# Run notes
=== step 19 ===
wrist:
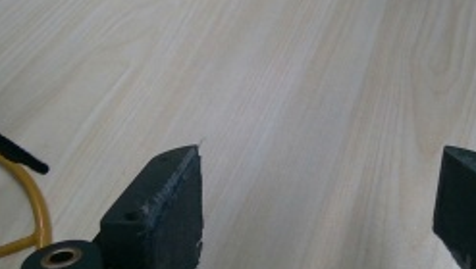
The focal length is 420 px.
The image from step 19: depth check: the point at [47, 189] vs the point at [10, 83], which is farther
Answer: point at [10, 83]
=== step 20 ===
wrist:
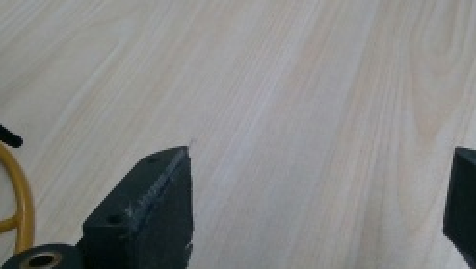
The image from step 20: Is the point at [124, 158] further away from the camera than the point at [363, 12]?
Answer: No
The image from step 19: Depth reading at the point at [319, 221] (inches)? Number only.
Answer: 6.3
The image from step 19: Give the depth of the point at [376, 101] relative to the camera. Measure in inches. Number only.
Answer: 7.6
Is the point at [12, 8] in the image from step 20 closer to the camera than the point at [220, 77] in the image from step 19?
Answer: No
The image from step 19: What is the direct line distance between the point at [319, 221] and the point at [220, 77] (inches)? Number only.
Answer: 3.7
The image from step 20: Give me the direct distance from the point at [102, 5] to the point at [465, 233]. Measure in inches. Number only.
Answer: 8.9
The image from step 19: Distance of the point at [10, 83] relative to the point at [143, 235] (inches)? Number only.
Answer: 8.0
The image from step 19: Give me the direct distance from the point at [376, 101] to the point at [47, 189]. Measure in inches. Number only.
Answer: 6.1
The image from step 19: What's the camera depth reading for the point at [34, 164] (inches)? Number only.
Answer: 7.8
